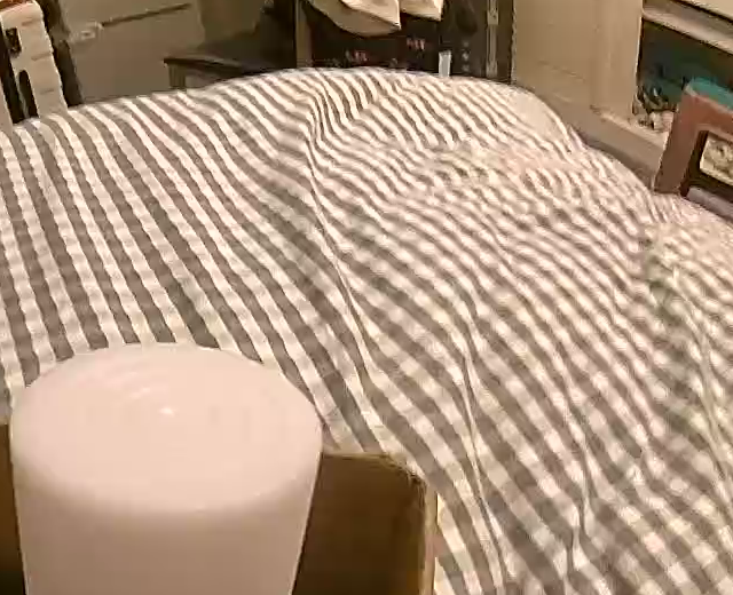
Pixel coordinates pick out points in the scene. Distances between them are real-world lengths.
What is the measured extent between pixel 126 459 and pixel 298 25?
1.523m

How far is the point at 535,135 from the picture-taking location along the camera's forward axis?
72.0 centimetres

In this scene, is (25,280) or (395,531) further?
(25,280)

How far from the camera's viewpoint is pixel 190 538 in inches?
2.36

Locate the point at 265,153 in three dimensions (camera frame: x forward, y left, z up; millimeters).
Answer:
(556, 75, 116)

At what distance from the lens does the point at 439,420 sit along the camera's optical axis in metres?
0.345

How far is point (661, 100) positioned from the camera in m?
2.449

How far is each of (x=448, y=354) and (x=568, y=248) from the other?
166 mm

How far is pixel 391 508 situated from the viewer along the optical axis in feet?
0.568

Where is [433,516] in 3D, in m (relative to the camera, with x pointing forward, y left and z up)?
(0.159, -0.017, -0.050)

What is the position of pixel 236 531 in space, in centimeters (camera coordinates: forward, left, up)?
(6.3, 1.2, -2.2)

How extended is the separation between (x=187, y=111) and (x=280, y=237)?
0.746 ft

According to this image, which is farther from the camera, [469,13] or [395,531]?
[469,13]

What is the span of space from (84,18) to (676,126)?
1621 millimetres

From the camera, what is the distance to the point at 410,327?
0.398 metres

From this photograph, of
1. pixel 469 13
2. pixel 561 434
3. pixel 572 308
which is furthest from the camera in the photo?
pixel 469 13

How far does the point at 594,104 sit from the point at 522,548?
260.2cm

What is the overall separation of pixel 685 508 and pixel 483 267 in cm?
20.2

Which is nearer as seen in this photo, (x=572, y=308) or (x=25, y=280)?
(x=25, y=280)

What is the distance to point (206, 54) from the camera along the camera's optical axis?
5.605 ft

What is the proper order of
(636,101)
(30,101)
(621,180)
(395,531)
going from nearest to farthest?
(395,531), (621,180), (30,101), (636,101)

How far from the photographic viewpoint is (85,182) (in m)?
0.482

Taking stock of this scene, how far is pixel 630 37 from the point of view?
237.3 cm
